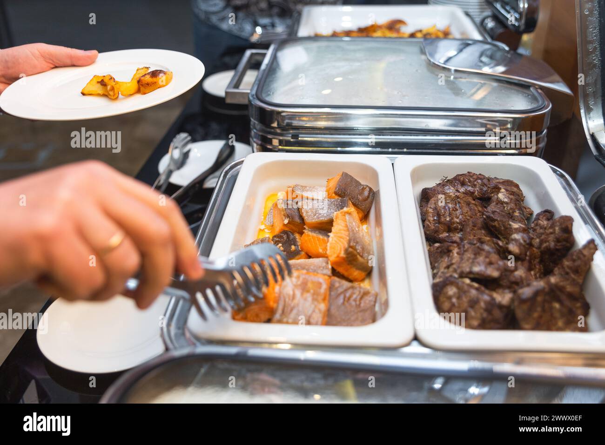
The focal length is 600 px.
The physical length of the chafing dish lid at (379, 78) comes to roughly 0.512 metres.
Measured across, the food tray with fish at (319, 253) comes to 0.272 metres.
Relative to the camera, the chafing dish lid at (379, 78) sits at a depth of 1.123 metres.
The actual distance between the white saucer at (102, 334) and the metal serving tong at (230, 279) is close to 0.243 metres.
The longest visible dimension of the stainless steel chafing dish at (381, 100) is 0.553 metres.
